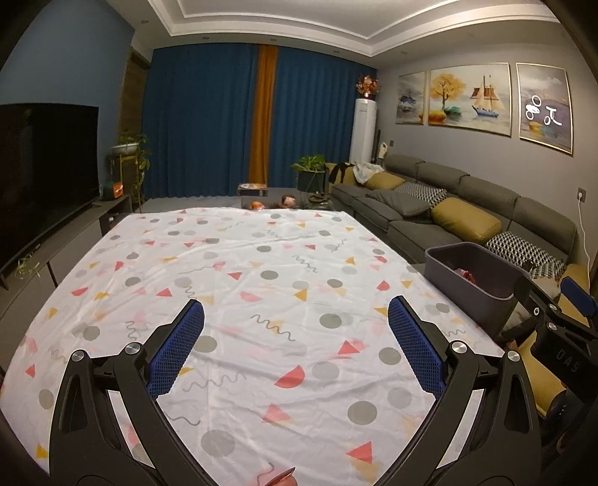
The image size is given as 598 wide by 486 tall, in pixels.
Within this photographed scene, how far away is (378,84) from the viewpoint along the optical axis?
3062 millimetres

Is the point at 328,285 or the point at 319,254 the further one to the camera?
the point at 319,254

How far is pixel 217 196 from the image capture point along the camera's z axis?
324.6 centimetres

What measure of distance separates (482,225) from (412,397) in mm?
1715

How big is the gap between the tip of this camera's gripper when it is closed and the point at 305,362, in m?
0.160

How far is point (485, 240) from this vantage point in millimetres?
1250

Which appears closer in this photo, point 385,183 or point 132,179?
point 132,179

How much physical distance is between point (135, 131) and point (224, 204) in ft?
5.703

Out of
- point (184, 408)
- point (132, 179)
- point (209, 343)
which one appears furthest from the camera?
point (132, 179)

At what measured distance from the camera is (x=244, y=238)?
543mm

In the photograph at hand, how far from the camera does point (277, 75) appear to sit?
108.83 inches

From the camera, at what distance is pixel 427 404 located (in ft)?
0.581

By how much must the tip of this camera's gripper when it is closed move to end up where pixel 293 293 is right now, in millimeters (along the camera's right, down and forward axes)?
(-5, 57, 238)

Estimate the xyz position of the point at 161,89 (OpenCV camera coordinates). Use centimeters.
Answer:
(-199.6, -217.0, 236.9)

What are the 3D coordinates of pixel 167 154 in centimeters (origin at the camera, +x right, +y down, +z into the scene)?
(-190.9, -121.6, 279.6)

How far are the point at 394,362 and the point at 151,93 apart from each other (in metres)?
3.858

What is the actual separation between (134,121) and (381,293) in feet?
11.354

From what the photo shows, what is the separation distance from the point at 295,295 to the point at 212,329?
146mm

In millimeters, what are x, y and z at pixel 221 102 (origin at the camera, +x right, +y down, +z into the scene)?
(-1093, -1939, 2726)

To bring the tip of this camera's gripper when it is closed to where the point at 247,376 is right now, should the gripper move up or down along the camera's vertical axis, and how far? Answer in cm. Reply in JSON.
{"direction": "down", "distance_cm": 11.9}

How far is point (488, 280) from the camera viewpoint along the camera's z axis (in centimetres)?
43.4

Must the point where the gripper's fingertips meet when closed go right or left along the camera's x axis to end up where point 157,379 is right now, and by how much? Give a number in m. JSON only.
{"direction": "left", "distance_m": 0.049}

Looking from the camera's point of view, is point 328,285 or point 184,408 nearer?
point 184,408

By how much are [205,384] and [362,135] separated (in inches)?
141.58

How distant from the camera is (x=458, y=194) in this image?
5.813 ft

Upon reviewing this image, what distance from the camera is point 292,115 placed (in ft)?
10.097

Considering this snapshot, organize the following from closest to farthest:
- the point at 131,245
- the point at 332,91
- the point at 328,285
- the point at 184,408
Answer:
the point at 184,408
the point at 328,285
the point at 131,245
the point at 332,91
